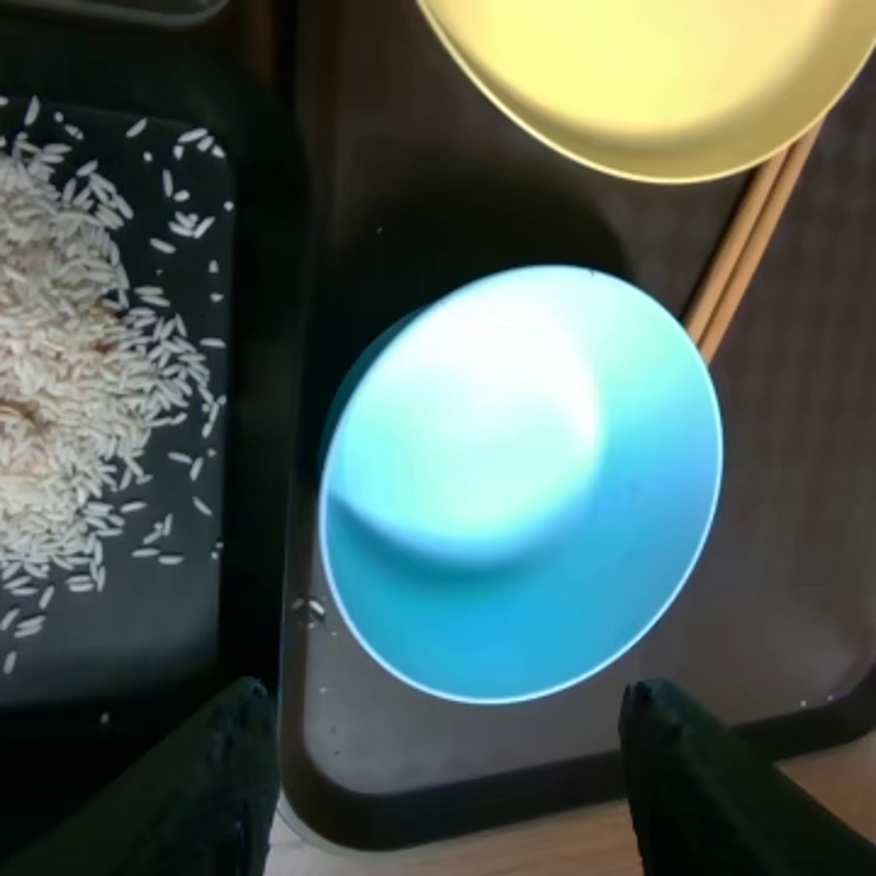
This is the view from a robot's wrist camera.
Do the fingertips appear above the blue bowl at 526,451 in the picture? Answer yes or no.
No

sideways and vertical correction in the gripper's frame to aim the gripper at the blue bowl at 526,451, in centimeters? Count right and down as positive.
[+2.7, +4.2]

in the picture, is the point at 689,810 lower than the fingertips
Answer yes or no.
Yes

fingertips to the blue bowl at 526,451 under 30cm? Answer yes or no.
Yes

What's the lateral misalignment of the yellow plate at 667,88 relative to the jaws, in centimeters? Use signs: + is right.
+7.0

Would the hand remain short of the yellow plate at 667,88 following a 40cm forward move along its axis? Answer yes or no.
No

